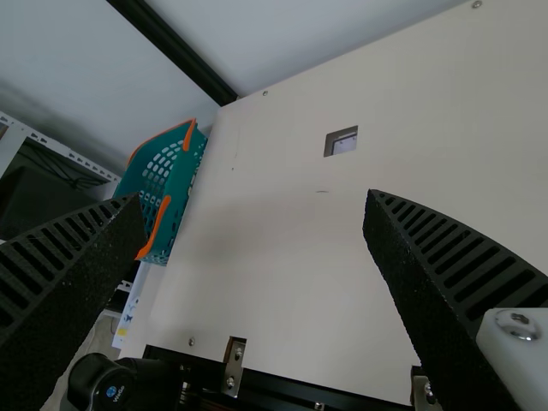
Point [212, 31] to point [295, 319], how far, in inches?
25.1

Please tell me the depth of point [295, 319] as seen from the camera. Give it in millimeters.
479

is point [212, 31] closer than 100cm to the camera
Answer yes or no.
Yes

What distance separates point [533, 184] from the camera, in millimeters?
370

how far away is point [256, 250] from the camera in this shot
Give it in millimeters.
587

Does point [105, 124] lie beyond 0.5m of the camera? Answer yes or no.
Yes

